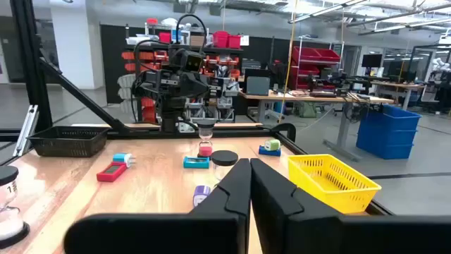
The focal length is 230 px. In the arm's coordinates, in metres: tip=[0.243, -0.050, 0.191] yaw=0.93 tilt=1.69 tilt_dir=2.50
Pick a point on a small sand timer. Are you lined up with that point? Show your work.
Small sand timer: pixel (15, 228)
Where the gripper would land if it went straight down: below the image
Gap right in the image ≈ -0.297 m
Gap up in the image ≈ 0.173 m
Image right, in the arm's axes = (cos(yaw), sin(yaw)) = (cos(0.93), sin(0.93)) = (0.598, 0.802)
Image up, in the arm's axes = (-sin(yaw), cos(yaw)) = (-0.802, 0.598)
Move = gap right * image right + gap up * image up = -0.297 * (0.598, 0.802) + 0.173 * (-0.802, 0.598) = (-0.316, -0.135) m
Goal = tip + move = (0.243, -0.050) + (-0.316, -0.135) = (-0.073, -0.185) m
Distance to move = sqrt((-0.316)^2 + (-0.135)^2) = 0.344 m
Lined up (within 0.02 m)? 0.344 >= 0.02, so no
